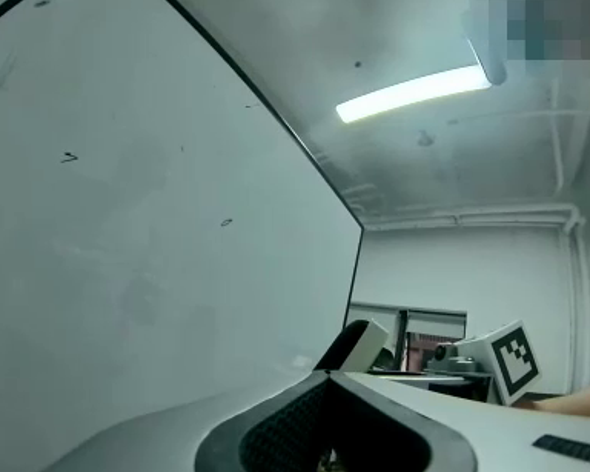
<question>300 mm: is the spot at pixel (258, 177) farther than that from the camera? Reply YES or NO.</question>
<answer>YES</answer>
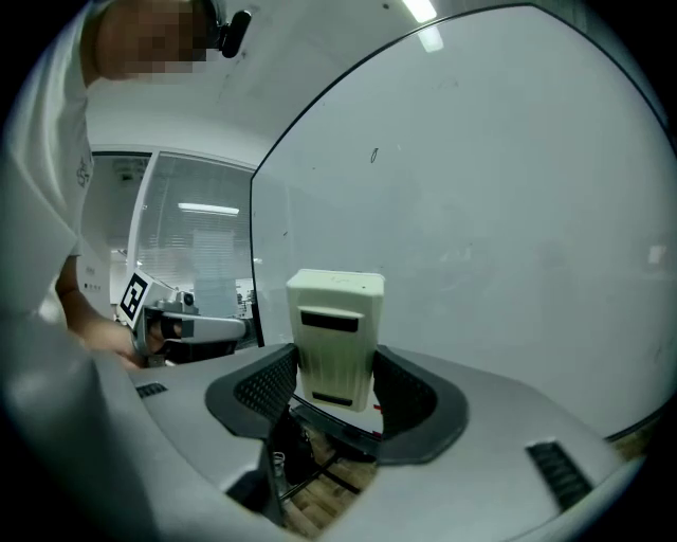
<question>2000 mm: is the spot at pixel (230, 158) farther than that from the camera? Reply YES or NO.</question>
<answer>NO</answer>
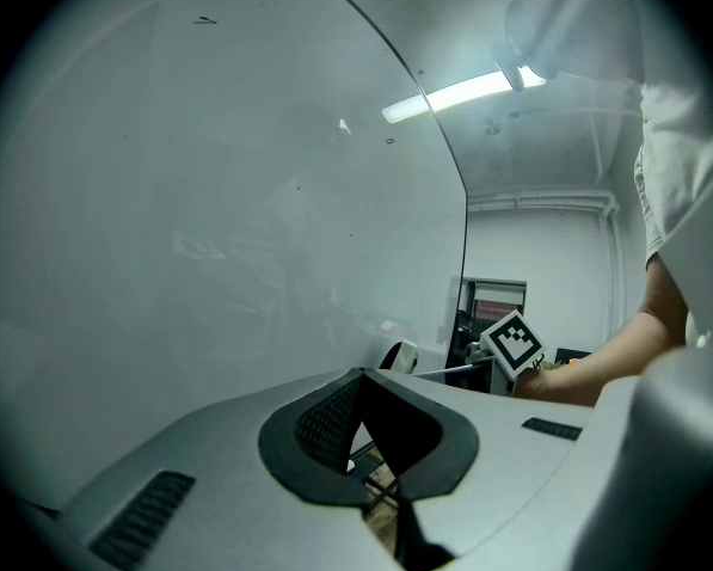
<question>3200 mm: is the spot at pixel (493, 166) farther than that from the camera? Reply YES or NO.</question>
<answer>NO</answer>
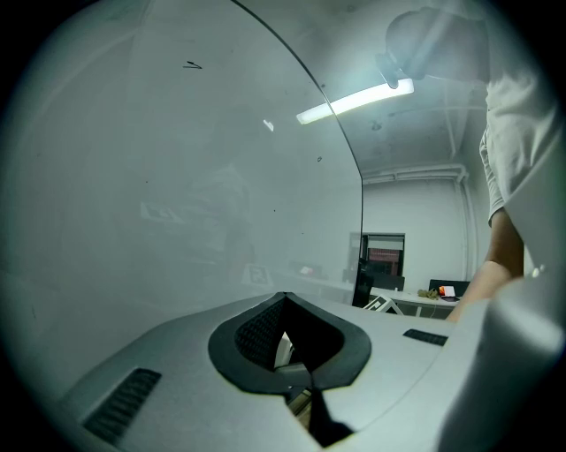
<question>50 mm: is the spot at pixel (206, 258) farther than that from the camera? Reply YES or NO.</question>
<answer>YES</answer>
